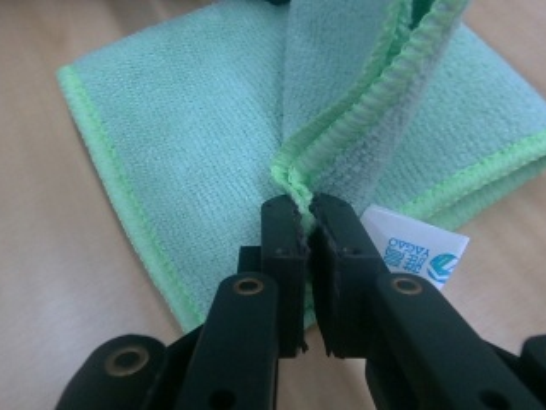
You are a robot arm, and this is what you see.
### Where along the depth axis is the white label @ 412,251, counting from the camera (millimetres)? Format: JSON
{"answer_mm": 87}

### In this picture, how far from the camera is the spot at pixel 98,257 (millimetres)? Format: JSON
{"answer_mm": 121}

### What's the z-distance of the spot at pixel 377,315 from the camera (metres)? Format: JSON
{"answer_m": 0.07}

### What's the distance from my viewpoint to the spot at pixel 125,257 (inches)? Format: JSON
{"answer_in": 5}

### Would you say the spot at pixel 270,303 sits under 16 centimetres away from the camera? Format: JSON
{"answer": true}

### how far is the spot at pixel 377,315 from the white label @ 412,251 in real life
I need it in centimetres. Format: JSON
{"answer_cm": 3}

